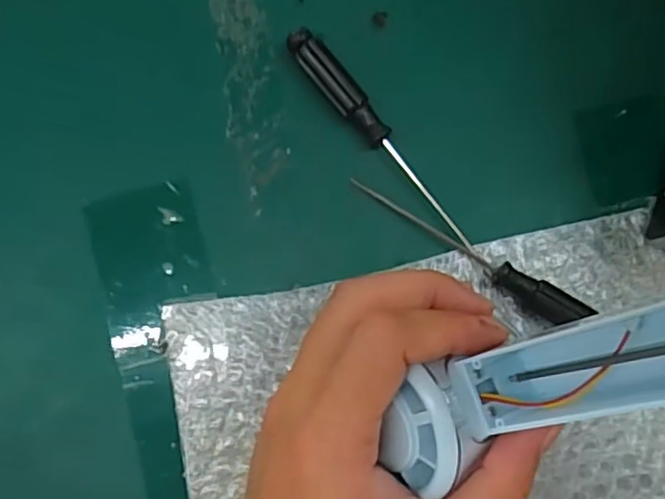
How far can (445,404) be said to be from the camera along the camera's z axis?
0.19 m

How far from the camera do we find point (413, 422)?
200mm

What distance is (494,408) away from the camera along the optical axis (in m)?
0.20

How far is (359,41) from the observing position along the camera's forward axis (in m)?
0.29

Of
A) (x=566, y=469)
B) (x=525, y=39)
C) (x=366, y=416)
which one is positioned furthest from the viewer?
(x=525, y=39)

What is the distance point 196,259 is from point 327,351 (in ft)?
0.30

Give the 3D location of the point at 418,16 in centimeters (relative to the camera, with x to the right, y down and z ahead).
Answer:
(3.9, -10.5, 28.9)

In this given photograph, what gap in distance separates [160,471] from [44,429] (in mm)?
50

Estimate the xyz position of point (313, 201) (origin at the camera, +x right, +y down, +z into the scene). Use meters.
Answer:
(-0.008, -0.021, 0.275)

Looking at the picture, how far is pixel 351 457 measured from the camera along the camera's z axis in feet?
0.61

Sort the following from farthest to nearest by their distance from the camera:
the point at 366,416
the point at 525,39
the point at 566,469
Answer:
1. the point at 525,39
2. the point at 566,469
3. the point at 366,416

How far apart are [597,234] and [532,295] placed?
0.155 ft

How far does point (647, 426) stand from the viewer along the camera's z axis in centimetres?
26.9

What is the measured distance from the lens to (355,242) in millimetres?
274

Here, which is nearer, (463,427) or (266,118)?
(463,427)

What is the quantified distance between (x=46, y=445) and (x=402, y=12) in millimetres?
239

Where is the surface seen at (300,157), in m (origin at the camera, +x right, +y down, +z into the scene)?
(-0.014, -0.040, 0.277)

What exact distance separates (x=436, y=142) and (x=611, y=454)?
0.511 ft

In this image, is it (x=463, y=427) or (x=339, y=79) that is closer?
(x=463, y=427)

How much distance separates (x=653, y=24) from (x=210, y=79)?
205 millimetres

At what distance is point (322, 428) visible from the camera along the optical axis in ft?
0.61

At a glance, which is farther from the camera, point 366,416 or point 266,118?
point 266,118

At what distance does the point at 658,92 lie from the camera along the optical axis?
0.29 metres
